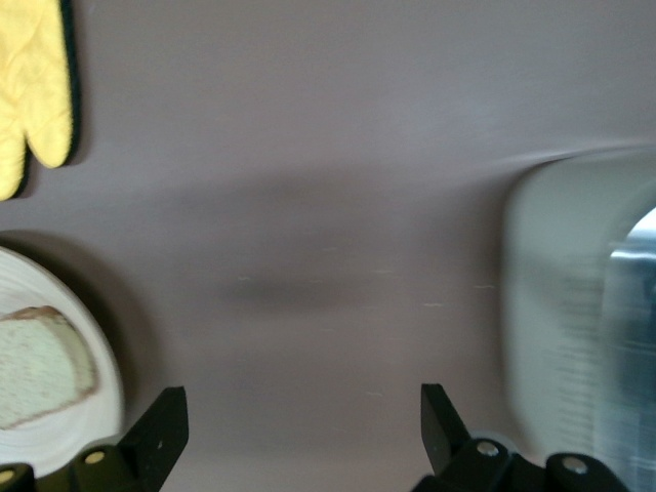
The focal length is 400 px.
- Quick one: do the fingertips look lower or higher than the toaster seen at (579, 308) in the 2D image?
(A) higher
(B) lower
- B
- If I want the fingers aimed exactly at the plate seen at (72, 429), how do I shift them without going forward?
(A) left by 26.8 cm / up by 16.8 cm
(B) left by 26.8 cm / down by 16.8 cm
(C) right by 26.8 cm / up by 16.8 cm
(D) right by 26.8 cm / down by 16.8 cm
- B
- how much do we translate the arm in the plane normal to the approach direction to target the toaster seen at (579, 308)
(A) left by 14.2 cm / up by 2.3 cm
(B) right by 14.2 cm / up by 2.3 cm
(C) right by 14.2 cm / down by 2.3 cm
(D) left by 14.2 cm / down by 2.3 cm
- B
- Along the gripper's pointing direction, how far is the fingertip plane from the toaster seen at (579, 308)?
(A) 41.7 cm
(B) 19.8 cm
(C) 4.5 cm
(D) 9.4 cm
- C
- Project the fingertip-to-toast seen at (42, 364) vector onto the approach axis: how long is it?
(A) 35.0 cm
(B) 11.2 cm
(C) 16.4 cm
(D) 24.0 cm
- D
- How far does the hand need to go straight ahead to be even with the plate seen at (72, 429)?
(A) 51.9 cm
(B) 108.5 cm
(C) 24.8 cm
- C
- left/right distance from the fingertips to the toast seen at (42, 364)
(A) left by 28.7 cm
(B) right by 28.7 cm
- A
